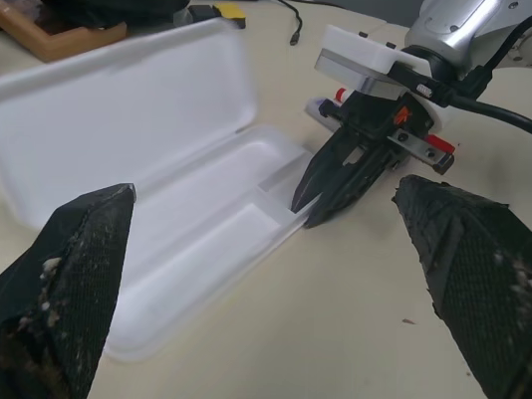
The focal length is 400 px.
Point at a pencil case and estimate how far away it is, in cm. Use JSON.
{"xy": [148, 170], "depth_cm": 30.8}
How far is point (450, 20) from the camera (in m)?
0.25
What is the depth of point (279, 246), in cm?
25.2
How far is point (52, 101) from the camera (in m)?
0.25
